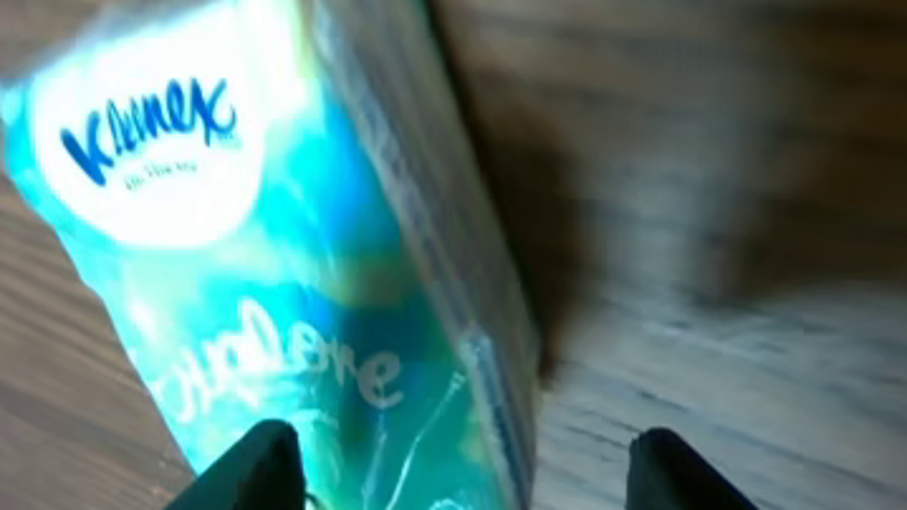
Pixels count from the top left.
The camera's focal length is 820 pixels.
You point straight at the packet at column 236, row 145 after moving 25 mm to the left and 37 mm up.
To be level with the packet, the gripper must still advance 7 mm.
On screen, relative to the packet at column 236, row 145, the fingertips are lower.
